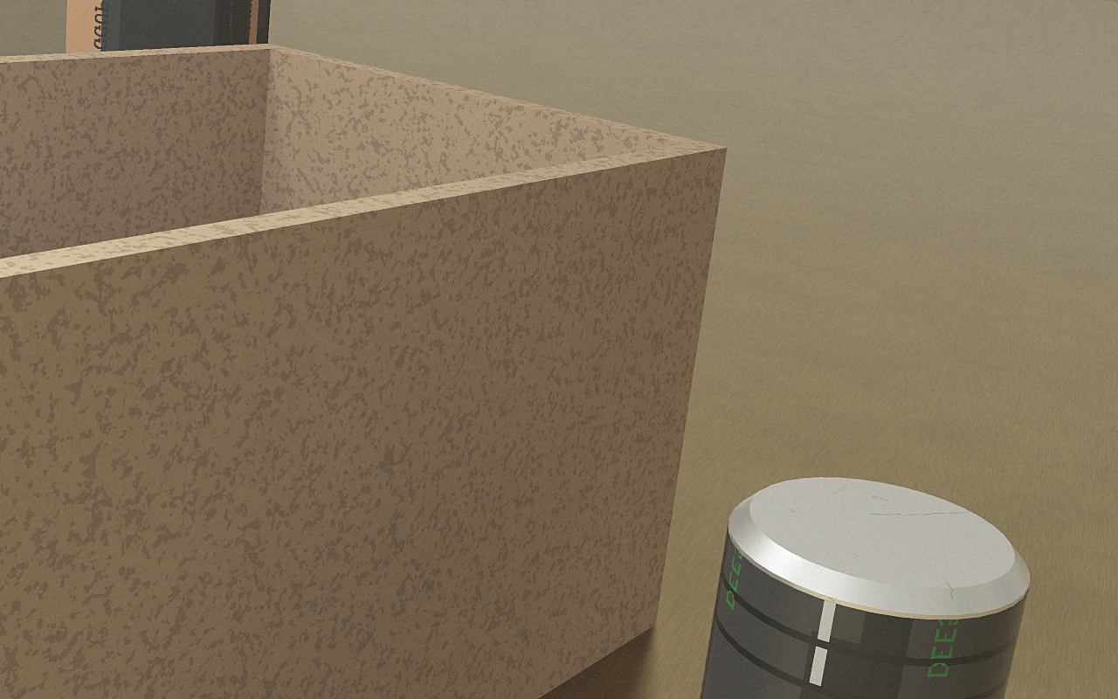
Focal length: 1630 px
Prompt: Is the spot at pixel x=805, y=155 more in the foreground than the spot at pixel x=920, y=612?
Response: No

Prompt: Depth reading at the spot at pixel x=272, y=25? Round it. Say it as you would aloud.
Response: One hundred ninety-eight centimetres

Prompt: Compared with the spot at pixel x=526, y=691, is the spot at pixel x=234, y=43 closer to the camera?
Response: No

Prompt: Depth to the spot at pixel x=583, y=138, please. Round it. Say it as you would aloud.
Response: Fifty-four centimetres

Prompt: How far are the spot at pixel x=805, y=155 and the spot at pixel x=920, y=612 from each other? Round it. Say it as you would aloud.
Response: One hundred twenty-four centimetres

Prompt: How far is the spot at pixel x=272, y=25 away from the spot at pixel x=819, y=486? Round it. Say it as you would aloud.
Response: One hundred seventy centimetres

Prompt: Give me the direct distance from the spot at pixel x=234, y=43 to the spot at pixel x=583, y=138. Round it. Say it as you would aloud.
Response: Twenty-six centimetres

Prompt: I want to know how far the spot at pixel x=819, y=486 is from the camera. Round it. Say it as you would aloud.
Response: Thirty-eight centimetres

